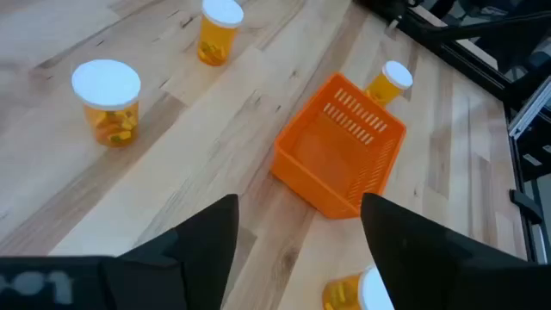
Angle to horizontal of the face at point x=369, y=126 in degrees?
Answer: 82°
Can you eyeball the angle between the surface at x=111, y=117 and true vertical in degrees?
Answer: 5°
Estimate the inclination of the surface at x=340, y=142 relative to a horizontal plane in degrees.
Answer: 2°
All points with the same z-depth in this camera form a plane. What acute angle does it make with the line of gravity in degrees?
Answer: 53°
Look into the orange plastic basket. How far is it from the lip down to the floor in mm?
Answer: 54 mm
